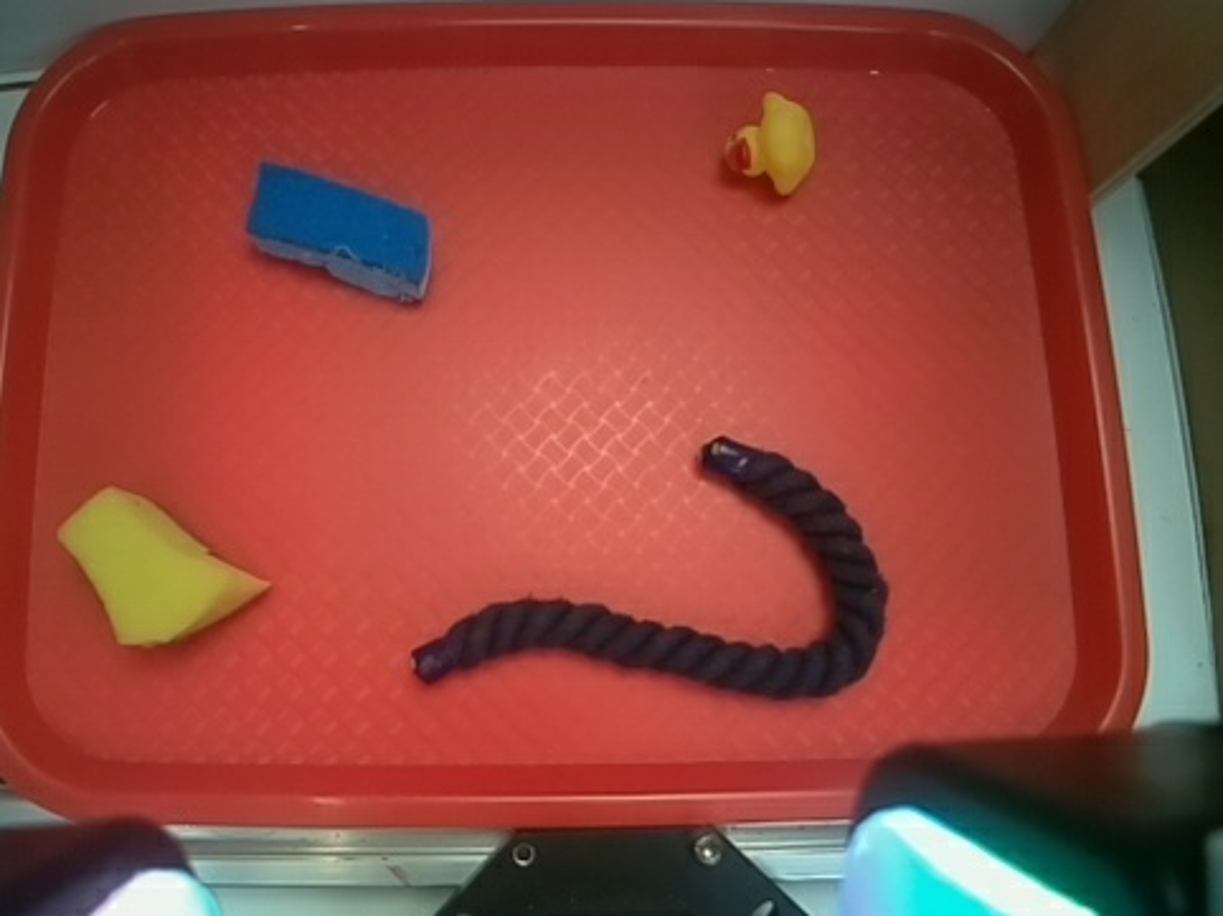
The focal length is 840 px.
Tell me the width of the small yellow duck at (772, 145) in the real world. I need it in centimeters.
2.7 centimeters
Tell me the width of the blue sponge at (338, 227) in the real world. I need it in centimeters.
3.0 centimeters
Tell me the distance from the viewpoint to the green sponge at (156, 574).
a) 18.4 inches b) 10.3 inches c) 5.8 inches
b
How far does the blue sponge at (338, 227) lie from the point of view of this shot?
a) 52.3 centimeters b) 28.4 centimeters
b
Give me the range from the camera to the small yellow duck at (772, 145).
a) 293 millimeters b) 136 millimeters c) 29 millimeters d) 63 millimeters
a
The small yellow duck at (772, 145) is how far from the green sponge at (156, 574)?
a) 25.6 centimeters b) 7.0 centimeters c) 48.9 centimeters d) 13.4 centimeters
a
